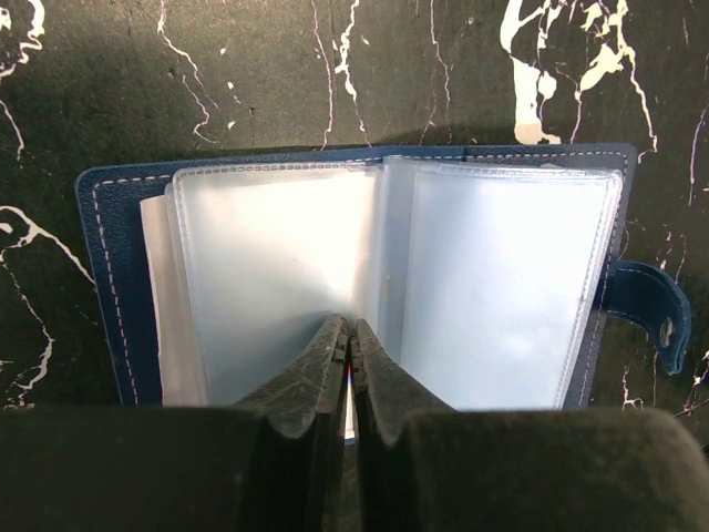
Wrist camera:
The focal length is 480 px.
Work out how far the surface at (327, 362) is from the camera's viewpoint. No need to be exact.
From the look of it, the surface at (327, 362) is 0.10 metres from the camera.
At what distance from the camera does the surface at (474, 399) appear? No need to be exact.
The depth of the surface at (474, 399) is 0.16 metres.
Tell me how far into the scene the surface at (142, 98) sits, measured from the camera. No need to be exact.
In camera coordinates, the surface at (142, 98) has a depth of 0.11 metres.
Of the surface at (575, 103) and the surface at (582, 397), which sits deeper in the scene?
Between the surface at (575, 103) and the surface at (582, 397), the more distant from the lens is the surface at (582, 397).
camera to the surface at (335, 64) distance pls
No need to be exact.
The surface at (335, 64) has a depth from the camera of 0.12 metres.
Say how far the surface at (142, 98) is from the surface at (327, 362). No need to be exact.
The straight-line distance between the surface at (142, 98) and the surface at (327, 362) is 0.07 metres.
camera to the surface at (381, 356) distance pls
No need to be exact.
The distance between the lens and the surface at (381, 356) is 0.11 metres.
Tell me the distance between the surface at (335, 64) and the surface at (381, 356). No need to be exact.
The estimated distance from the surface at (381, 356) to the surface at (335, 64) is 0.07 metres.
